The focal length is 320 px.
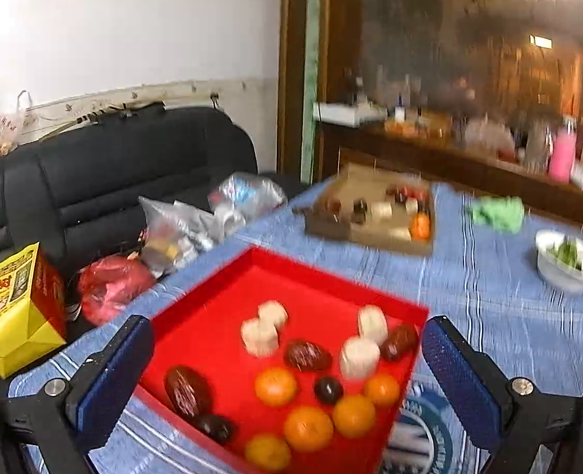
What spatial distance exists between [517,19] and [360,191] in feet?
2.895

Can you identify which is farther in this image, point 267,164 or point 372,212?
point 267,164

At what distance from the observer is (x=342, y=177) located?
0.695m

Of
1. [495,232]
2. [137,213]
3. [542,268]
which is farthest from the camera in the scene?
[137,213]

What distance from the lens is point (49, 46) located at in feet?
2.523

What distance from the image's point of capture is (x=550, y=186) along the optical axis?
0.692 metres

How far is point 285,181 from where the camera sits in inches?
52.31

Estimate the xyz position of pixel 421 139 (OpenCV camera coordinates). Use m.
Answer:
(0.434, -0.323, 0.958)

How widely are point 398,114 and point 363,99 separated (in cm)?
26.9

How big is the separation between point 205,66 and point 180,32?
21.7 centimetres

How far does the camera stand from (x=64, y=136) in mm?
876

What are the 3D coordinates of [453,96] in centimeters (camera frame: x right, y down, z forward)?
(61.8, -52.8, 100.4)

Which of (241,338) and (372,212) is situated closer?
(241,338)

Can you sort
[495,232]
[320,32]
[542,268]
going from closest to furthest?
1. [542,268]
2. [495,232]
3. [320,32]

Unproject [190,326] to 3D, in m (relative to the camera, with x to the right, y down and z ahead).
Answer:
(-0.106, 0.095, 0.316)

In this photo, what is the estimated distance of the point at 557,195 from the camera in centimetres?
68.2

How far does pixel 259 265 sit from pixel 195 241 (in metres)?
0.526

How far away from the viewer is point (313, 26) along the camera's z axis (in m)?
1.260

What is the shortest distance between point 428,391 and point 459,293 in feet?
0.574

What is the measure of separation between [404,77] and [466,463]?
4.292 ft

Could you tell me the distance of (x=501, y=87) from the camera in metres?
0.843

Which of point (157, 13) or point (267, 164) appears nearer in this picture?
point (157, 13)

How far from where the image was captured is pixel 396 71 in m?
1.147
